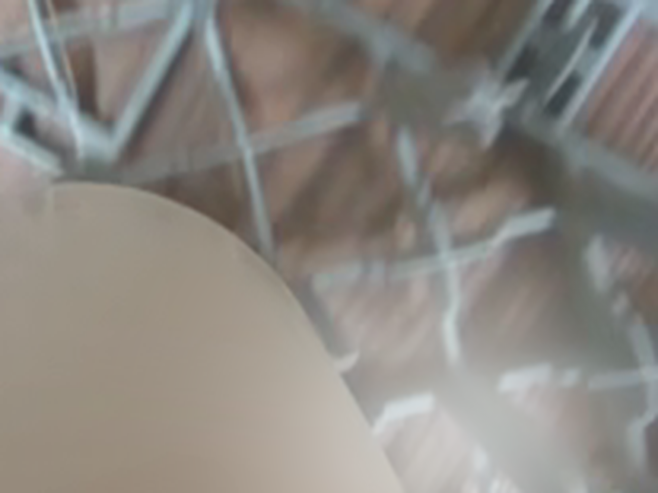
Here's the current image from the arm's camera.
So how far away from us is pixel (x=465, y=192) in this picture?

Roughly 11.0 in.

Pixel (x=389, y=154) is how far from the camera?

That's 10.8 in.

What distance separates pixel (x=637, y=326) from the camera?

It's roughly 11.2 in from the lens.

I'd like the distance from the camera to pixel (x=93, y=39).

Somewhere near 10.2 in.

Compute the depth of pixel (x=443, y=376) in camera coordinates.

It's roughly 11.1 in from the lens.

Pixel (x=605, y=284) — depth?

About 11.2 in.

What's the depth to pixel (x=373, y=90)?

About 10.7 in.

